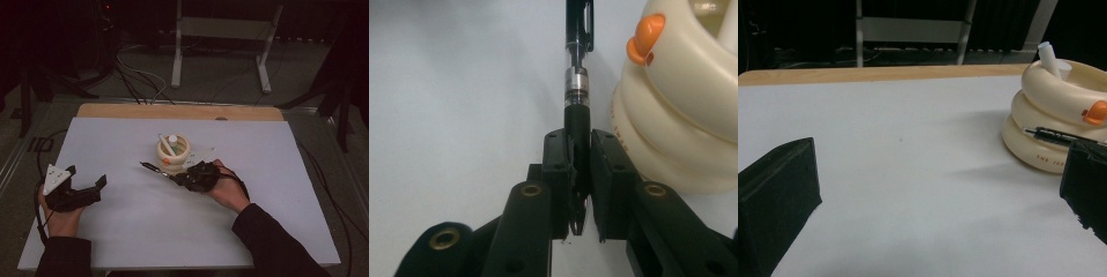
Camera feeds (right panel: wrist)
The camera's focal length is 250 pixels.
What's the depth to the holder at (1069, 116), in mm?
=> 232 millimetres
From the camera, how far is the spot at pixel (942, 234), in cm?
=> 20.3 centimetres
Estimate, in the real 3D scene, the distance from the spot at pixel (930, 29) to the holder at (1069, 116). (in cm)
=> 164.8 centimetres
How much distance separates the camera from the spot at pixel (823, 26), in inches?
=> 58.9 inches
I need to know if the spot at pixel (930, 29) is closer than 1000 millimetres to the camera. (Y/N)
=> N
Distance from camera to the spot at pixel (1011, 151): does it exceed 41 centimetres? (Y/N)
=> N
